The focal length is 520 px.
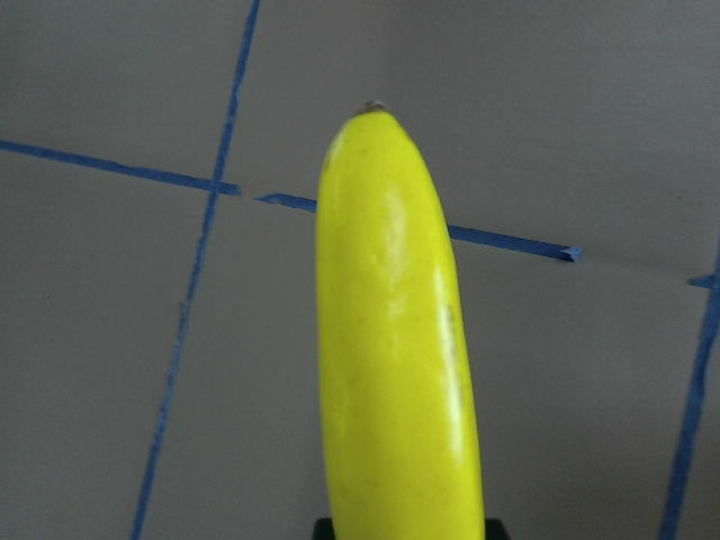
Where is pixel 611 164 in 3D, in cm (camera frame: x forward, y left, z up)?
(37.2, -17.9, 7.4)

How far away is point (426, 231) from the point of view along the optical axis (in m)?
0.132

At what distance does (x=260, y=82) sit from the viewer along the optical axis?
1.532 ft

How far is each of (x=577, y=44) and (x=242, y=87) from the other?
0.925 ft

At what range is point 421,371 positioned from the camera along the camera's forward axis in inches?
4.76

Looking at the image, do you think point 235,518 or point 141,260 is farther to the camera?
point 141,260

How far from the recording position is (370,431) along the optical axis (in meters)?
0.120

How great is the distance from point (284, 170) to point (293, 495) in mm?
272

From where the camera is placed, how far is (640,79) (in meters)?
0.371

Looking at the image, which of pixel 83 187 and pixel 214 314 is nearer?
pixel 214 314

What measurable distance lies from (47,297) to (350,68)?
37.3 centimetres

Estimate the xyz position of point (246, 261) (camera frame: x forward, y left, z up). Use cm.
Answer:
(45.6, 10.0, 0.6)

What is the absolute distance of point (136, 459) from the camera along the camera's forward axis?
473 mm

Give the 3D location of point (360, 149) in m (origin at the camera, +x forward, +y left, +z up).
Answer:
(0.141, 0.000, 0.032)

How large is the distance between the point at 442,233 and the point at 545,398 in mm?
279

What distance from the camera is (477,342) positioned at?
15.36 inches

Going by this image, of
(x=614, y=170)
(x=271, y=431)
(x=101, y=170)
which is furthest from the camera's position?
(x=101, y=170)

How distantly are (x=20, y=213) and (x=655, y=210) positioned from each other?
58.9 centimetres

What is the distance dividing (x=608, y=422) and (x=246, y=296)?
0.297 m

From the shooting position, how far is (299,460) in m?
0.425

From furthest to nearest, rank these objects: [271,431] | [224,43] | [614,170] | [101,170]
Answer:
[101,170] → [224,43] → [271,431] → [614,170]

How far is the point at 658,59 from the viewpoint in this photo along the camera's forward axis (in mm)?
368
